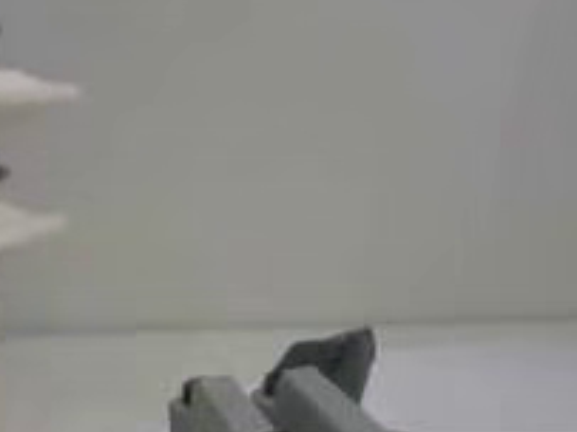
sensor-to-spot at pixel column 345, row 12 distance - 0.710 m.
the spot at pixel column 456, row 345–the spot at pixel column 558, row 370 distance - 0.093 m.
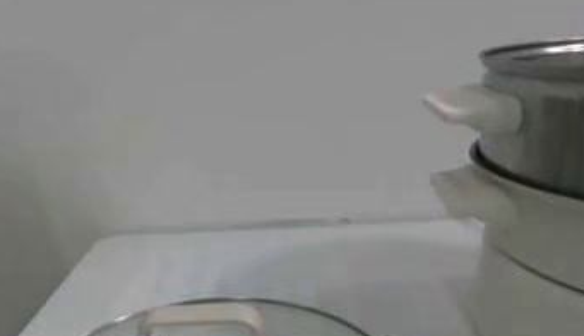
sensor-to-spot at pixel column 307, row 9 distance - 0.662 m.
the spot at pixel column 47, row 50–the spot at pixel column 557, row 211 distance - 0.577 m.
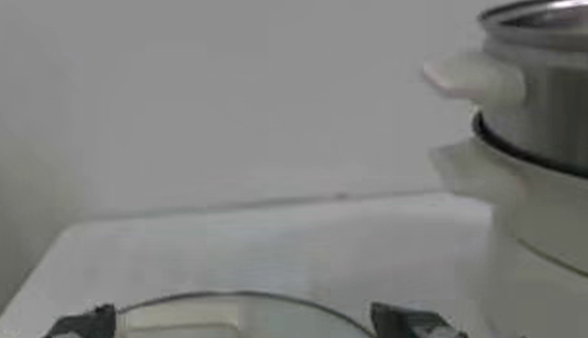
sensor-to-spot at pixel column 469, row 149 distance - 0.420 m.
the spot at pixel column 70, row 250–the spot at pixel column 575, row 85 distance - 0.505 m.
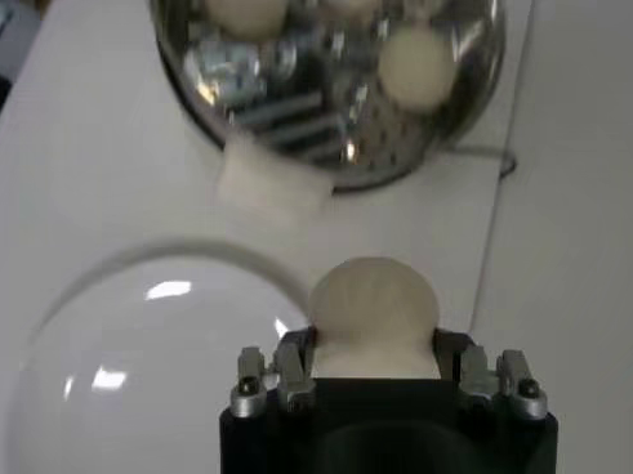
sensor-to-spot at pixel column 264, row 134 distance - 0.377 m.
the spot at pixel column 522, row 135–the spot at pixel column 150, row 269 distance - 0.530 m.
